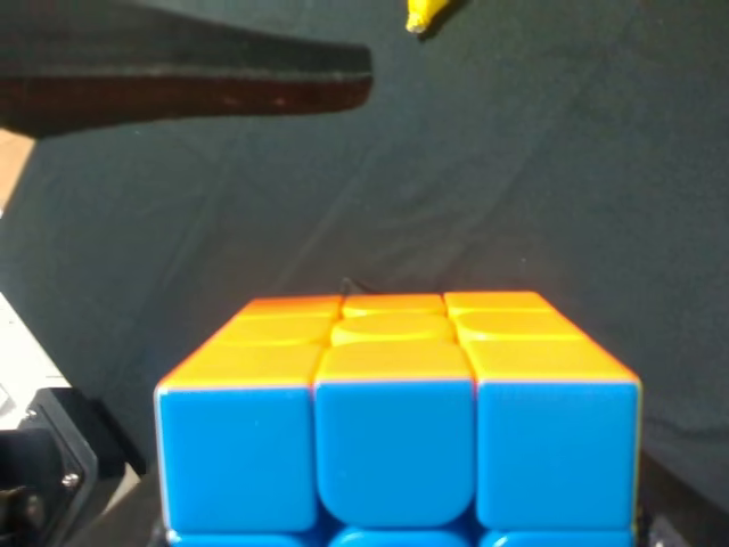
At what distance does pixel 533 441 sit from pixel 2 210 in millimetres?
698

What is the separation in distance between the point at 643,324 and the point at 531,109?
0.14m

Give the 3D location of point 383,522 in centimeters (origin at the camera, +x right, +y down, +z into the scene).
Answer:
(0.2, 3.0, 8.4)

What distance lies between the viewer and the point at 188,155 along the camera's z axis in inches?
21.40

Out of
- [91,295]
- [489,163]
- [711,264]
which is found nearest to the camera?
[711,264]

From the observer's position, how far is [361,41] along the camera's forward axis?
0.47 m

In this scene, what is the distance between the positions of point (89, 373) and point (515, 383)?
1.816 ft

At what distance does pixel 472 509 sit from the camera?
8.6 centimetres

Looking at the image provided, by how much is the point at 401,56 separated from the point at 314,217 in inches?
4.69

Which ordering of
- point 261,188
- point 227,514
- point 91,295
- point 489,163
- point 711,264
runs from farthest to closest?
point 91,295, point 261,188, point 489,163, point 711,264, point 227,514

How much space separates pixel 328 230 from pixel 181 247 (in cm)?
13.7

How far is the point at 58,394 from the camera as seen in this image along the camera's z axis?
53.6cm

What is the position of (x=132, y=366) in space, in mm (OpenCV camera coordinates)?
(-184, 72, 548)

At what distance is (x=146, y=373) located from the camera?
0.54 metres

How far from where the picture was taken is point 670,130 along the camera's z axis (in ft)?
1.19

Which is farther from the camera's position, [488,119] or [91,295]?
[91,295]

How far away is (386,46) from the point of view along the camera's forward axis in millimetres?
458

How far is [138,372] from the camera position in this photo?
1.785ft

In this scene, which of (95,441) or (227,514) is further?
(95,441)

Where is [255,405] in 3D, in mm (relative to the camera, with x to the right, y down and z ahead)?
(-13, 16, 84)

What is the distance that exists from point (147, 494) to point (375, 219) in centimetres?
35.2

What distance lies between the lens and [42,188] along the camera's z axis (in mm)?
638

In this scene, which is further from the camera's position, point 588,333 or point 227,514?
point 588,333
